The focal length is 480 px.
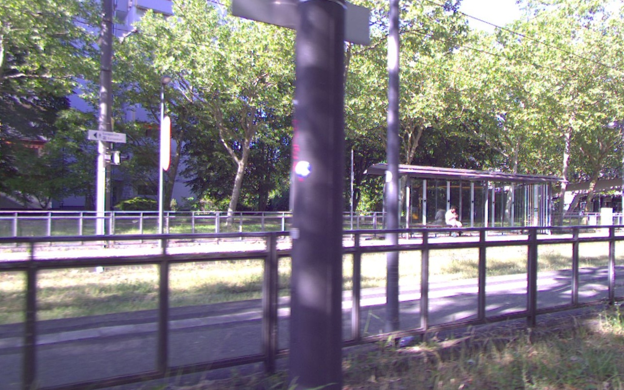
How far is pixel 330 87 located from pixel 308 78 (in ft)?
0.54

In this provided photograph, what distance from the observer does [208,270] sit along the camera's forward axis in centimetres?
993

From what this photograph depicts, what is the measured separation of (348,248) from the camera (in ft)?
12.0

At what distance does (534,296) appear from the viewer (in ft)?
19.1

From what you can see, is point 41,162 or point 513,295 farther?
point 41,162

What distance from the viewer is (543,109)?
24.0m

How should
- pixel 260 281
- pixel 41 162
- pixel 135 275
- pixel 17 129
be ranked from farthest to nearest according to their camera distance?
1. pixel 17 129
2. pixel 41 162
3. pixel 135 275
4. pixel 260 281

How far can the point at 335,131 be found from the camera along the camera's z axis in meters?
2.81

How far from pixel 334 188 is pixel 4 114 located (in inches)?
1382

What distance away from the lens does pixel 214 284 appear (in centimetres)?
832

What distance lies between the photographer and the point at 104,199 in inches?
1926

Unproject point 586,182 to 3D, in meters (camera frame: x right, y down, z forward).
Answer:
(33.02, -1.49, 56.06)

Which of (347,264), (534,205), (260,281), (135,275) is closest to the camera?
(347,264)

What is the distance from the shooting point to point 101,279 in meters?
8.72

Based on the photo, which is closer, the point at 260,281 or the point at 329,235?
the point at 329,235

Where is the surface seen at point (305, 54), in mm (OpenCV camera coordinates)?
(-32, -756, 2714)

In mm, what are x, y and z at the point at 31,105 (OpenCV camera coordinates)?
(-21143, -6504, 37639)

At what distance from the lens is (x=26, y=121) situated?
36181mm

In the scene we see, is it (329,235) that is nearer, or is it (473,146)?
(329,235)

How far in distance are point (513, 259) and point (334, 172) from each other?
412 inches

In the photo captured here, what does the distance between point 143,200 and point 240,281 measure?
1573 inches

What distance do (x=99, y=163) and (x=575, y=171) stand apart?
168 feet

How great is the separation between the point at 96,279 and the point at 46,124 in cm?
3056
